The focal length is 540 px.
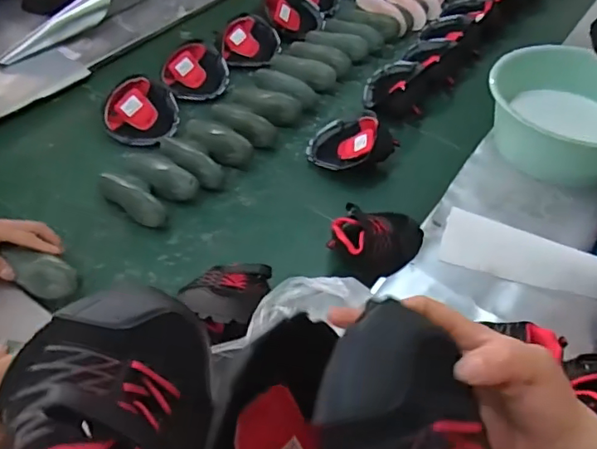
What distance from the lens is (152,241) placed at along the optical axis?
35.02 inches

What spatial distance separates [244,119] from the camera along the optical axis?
3.412 ft

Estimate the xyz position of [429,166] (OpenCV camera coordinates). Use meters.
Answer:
(0.257, -0.114, 1.065)

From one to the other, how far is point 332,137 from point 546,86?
0.417 metres

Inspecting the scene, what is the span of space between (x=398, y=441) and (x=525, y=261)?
0.631 m

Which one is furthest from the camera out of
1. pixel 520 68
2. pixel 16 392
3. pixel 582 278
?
pixel 520 68

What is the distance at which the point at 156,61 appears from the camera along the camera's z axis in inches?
48.61

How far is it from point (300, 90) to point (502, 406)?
3.007ft

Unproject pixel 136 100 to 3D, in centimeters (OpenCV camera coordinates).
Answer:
(-31.6, -24.2, 107.6)

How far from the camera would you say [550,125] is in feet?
3.416

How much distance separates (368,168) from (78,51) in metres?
0.690

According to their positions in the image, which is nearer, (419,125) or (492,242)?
(492,242)

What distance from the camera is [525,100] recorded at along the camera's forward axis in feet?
3.438

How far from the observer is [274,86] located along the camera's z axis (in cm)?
114.3

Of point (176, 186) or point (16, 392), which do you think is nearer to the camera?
point (16, 392)

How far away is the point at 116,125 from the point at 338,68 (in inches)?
19.33

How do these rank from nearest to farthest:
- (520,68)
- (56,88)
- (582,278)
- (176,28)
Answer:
(582,278)
(520,68)
(56,88)
(176,28)

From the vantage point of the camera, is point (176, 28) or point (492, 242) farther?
point (176, 28)

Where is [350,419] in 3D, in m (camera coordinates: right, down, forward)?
(0.023, 0.088, 0.242)

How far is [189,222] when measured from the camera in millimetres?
917

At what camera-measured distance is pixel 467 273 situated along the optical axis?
0.813 m

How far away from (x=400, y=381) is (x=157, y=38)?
1216 millimetres

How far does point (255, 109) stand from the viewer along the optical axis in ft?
3.596
